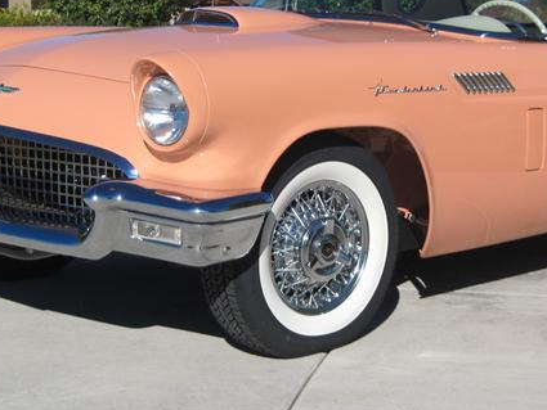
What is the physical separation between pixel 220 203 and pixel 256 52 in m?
0.55

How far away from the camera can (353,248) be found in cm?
381

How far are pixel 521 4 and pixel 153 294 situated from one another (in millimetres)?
2058

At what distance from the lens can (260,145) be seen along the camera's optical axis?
333 cm

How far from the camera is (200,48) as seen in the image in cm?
344

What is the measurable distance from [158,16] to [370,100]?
2506 centimetres

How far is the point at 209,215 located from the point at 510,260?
254cm

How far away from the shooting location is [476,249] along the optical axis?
18.2 feet

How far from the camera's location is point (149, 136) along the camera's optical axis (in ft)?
10.9

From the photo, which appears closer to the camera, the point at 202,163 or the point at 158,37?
the point at 202,163

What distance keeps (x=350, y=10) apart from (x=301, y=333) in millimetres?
1719

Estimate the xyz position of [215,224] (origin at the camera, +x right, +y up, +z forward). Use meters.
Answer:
(-0.17, -0.05, 3.17)

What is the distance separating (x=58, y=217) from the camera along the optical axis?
11.7 ft

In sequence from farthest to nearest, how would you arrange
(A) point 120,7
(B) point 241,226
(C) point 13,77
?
(A) point 120,7 → (C) point 13,77 → (B) point 241,226

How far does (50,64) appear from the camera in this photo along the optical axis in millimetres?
3785

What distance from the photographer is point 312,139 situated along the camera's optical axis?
11.8 feet

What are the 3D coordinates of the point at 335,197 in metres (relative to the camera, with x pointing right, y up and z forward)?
(0.21, 0.03, 3.73)

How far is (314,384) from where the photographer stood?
3.47 m

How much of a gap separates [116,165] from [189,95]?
0.35m

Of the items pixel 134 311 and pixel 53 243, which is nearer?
pixel 53 243

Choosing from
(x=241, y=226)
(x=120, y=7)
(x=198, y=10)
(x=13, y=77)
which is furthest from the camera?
(x=120, y=7)

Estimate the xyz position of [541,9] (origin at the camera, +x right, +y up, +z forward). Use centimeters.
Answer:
(119, 87, 476)

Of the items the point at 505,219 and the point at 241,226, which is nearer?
the point at 241,226
